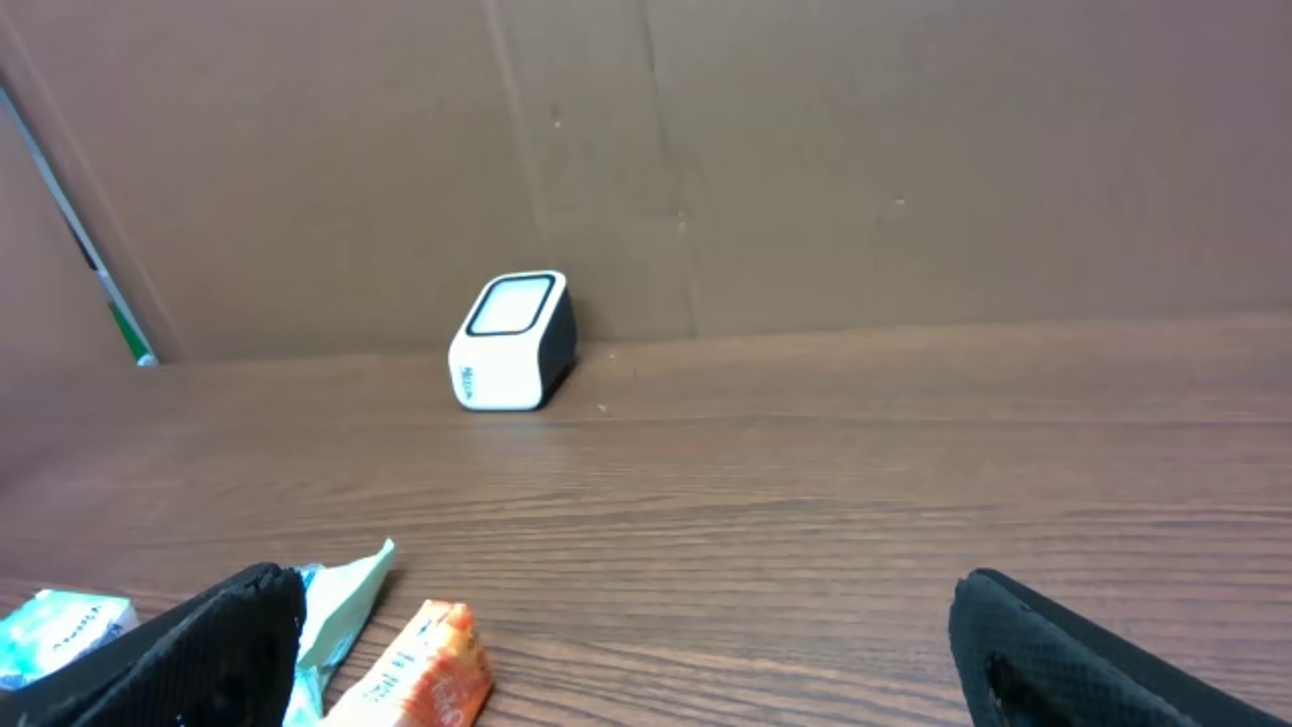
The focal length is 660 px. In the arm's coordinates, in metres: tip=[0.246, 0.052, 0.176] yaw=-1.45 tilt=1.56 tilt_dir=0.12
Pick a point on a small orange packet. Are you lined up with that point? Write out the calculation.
Small orange packet: pixel (424, 687)
Spot straight below the gripper: below the picture
Offset right in the picture ≈ -0.115 m
Offset up in the picture ≈ 0.112 m
Picture right, in the arm's axes = (cos(yaw), sin(yaw)) = (cos(-1.45), sin(-1.45)) = (0.121, -0.993)
Picture up, in the arm's axes = (-sin(yaw), cos(yaw)) = (0.993, 0.121)
Move = offset right * picture right + offset up * picture up = -0.115 * (0.121, -0.993) + 0.112 * (0.993, 0.121) = (0.097, 0.128) m
Goal = tip + move = (0.246, 0.052) + (0.097, 0.128) = (0.343, 0.180) m
Length of the move = sqrt(0.097^2 + 0.128^2) = 0.161 m
Lined up (within 0.02 m)? 0.161 >= 0.02, so no
